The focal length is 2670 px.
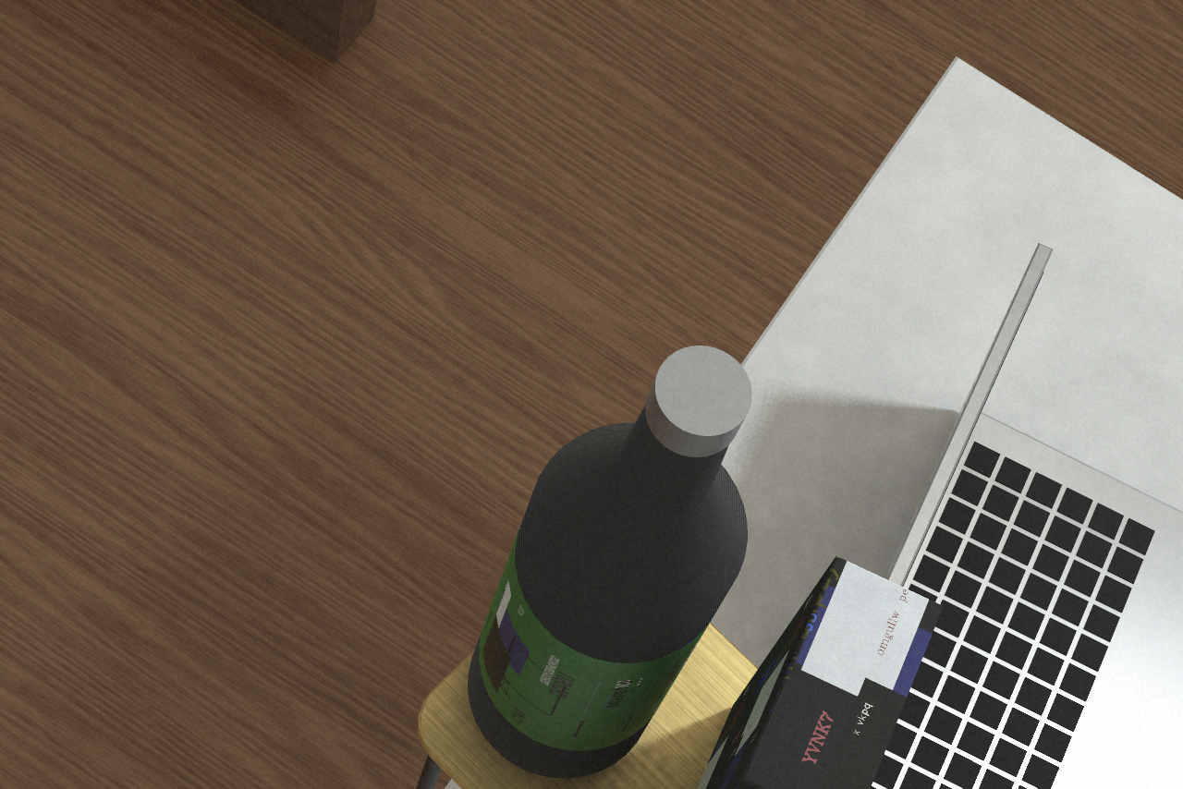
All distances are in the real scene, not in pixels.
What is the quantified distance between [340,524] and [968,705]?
109.2 centimetres

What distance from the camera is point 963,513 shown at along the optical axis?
57.57 inches

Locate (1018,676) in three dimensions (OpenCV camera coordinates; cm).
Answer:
(22.9, 15.1, 142.9)

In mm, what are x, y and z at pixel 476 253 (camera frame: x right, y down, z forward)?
(-110, -135, 2552)

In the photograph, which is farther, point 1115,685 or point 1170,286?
point 1170,286

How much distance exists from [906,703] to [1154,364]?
0.880 ft

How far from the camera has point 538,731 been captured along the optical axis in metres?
1.017

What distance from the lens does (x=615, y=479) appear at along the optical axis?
864mm

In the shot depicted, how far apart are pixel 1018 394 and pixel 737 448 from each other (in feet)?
0.557

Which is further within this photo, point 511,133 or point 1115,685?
point 511,133

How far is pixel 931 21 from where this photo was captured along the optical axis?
107.86 inches

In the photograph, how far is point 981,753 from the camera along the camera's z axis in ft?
4.619

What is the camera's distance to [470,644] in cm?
239.4

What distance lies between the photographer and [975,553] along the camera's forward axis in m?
1.454

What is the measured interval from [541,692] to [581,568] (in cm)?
10.8

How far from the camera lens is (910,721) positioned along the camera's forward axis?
4.623 ft

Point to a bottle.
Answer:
(615,575)

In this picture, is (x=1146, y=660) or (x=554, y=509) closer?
(x=554, y=509)
